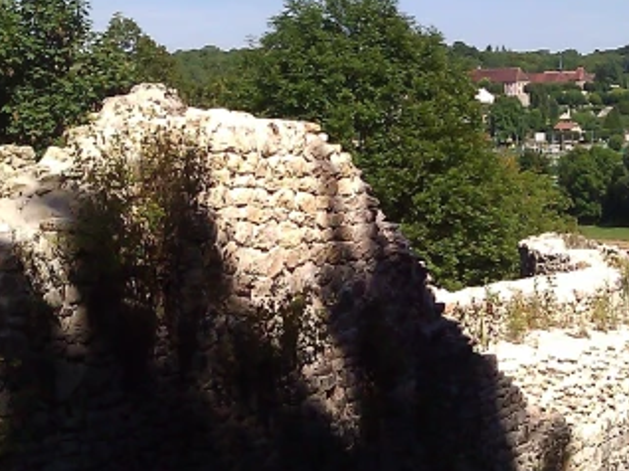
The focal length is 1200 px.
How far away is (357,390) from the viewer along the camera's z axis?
8563 mm

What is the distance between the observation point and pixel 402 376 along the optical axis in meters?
8.97

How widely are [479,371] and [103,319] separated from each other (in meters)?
3.86

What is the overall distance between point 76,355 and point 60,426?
42 cm

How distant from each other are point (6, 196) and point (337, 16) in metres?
29.0

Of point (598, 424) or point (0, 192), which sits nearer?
point (0, 192)

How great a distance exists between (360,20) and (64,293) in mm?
29183

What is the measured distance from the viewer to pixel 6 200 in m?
7.17

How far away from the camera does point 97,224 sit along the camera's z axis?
700 cm

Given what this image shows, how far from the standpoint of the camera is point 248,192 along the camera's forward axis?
793 centimetres

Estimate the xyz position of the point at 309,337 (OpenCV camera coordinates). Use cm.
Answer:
(-3, 70, 821)

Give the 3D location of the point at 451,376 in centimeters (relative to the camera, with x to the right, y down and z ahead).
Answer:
(109, 112, 947)

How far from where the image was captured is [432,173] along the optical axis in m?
31.6

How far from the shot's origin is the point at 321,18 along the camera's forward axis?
35020 millimetres

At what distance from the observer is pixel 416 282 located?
917cm

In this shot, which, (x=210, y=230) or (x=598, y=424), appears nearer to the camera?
(x=210, y=230)

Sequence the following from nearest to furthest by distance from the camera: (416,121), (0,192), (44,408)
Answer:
(44,408), (0,192), (416,121)

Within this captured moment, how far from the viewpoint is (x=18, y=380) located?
6426 mm

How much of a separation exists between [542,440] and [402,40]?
82.9 ft

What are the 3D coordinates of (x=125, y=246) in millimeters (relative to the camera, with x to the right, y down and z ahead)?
(-1117, 66, 7138)

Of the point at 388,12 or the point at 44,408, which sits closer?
the point at 44,408

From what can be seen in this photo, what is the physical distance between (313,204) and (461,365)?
2.12 m

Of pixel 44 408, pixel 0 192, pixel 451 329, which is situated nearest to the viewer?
pixel 44 408
